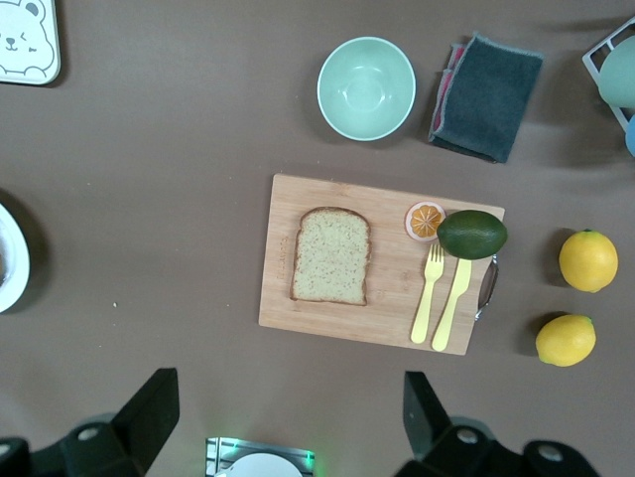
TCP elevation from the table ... 41.3 centimetres
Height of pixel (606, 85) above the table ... 6.5 centimetres
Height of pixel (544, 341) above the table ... 3.3 centimetres
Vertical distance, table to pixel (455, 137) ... 3.8 centimetres
